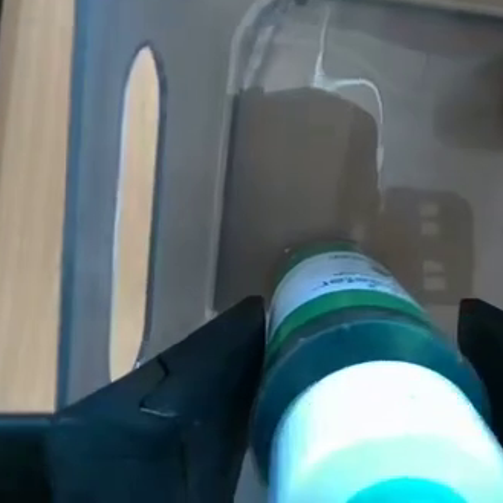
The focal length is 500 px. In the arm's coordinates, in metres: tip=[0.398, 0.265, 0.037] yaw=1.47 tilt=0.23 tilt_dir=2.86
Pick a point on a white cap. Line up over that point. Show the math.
White cap: pixel (393, 424)
Going straight down, the gripper lands at: (360, 319)
Offset right in the picture: about -0.005 m (measured in the arm's xy plane; from this camera angle, the point appears right of the landing spot)
Offset up in the picture: about 0.007 m (measured in the arm's xy plane; from this camera angle, the point appears below the landing spot)
Picture right, in the arm's axes = (cos(yaw), sin(yaw)) = (cos(1.47), sin(1.47)) = (0.101, 0.995)
Picture up, in the arm's axes = (-sin(yaw), cos(yaw)) = (-0.995, 0.101)
Move = offset right * picture right + offset up * picture up = -0.005 * (0.101, 0.995) + 0.007 * (-0.995, 0.101) = (-0.007, -0.004) m
New position = tip + move = (0.398, 0.265) + (-0.007, -0.004) = (0.391, 0.261) m
Distance to move = sqrt((-0.007)^2 + (-0.004)^2) = 0.008 m
Lined up to begin with (within 0.02 m)? 0.008 < 0.02, so yes
